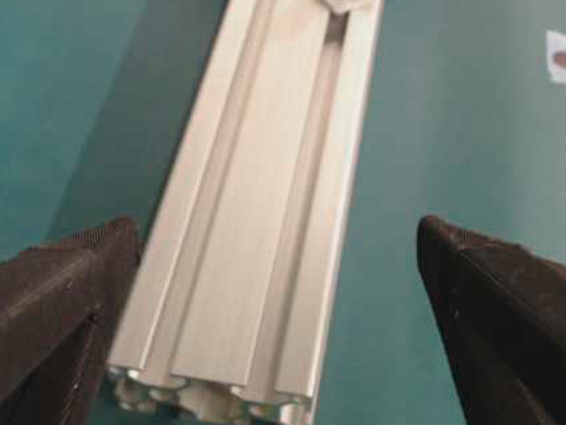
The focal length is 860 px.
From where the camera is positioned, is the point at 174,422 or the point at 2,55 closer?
the point at 174,422

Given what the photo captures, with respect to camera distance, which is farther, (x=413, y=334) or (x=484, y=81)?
(x=484, y=81)

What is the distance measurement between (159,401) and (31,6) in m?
0.210

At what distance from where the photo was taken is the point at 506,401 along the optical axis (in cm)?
13.3

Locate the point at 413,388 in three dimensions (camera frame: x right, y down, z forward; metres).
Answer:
(0.043, 0.058, 0.285)

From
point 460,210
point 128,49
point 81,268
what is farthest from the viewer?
point 128,49

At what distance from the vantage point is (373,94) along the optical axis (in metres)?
0.361

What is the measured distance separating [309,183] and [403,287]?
50mm

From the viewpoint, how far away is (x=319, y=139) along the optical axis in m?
0.322

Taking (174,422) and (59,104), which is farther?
(59,104)

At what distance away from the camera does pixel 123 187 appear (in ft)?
1.085

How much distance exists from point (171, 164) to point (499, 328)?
0.756ft

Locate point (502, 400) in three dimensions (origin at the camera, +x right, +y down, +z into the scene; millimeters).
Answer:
(34, 29, 133)

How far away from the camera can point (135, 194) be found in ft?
1.079

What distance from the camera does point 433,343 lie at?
0.966ft

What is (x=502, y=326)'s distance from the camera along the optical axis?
0.400 feet

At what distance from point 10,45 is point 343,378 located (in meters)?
0.211

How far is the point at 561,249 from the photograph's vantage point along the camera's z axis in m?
0.315

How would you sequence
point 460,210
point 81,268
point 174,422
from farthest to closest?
point 460,210 → point 174,422 → point 81,268

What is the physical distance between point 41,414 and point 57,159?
0.723 ft

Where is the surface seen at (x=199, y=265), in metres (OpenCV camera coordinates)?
(-0.027, 0.017, 0.282)

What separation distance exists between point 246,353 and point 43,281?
0.148 metres

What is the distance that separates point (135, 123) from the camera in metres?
0.350
